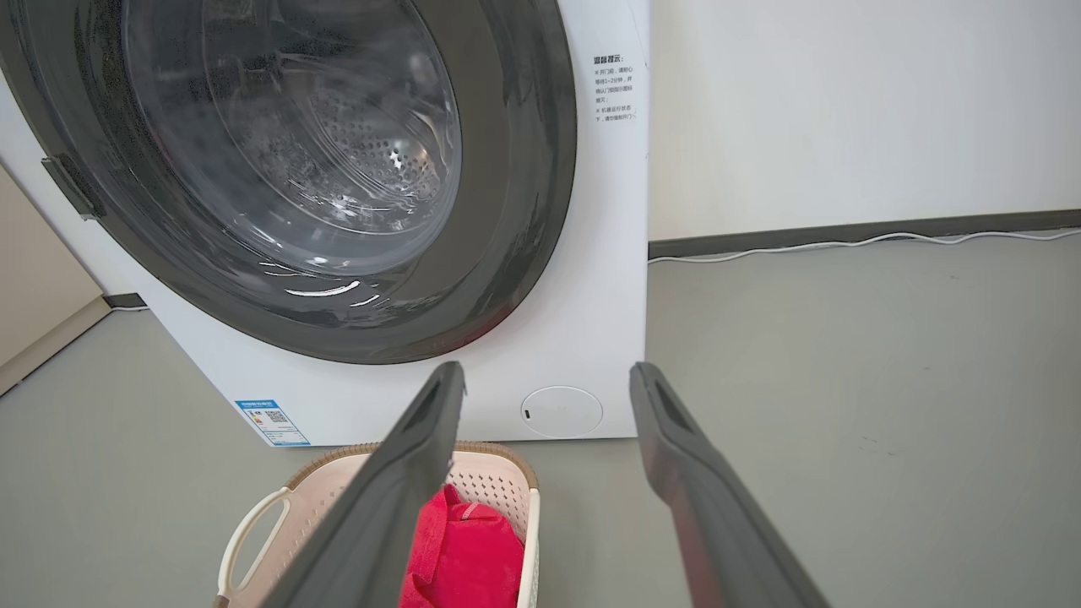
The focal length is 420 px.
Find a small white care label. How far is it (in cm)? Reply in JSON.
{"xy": [613, 73], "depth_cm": 31.2}
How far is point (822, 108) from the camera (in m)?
0.740
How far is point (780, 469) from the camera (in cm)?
53.0
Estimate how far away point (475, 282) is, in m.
0.394
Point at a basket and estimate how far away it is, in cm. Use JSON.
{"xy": [493, 478], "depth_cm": 47.1}
